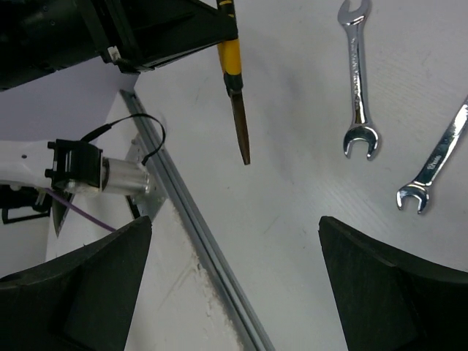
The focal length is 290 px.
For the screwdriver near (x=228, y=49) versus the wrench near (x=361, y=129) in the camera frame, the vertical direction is up.
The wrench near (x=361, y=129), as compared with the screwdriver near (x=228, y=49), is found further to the right in the image.
